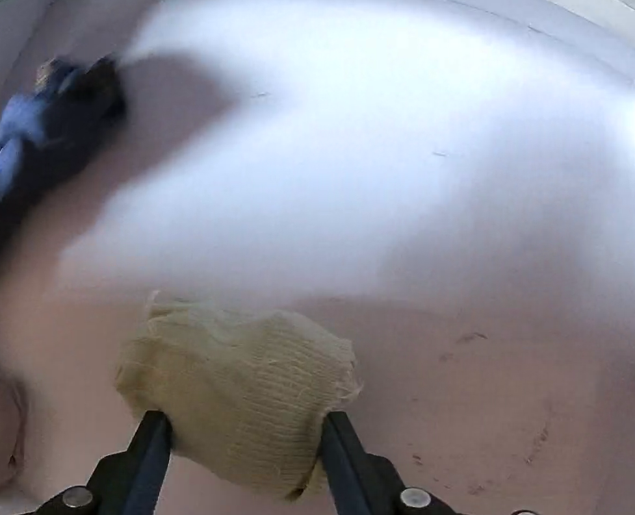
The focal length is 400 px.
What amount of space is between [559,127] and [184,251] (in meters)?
0.218

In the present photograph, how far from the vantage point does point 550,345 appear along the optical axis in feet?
0.561

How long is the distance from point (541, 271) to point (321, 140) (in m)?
0.127

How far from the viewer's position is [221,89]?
8.24 inches

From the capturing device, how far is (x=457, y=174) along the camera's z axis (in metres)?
0.189

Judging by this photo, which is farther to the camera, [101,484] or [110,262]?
[110,262]

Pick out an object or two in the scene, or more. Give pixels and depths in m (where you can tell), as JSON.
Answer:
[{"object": "navy roll", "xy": [25, 173]}, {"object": "cream knitted roll", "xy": [246, 375], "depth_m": 0.114}]

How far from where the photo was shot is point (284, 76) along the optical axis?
0.207m

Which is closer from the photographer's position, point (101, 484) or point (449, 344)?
point (101, 484)

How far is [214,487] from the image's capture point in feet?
0.544

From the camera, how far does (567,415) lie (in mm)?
163

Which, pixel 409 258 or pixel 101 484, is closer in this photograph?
pixel 101 484

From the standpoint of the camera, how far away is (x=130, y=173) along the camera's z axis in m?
0.202

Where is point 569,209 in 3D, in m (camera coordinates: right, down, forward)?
(0.136, -0.030, 0.182)

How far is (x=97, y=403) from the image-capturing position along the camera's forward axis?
6.96 inches

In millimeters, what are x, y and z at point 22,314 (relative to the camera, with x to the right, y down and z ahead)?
(-175, 30, 190)

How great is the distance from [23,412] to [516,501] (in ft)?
0.929

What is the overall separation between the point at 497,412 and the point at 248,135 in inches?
7.24
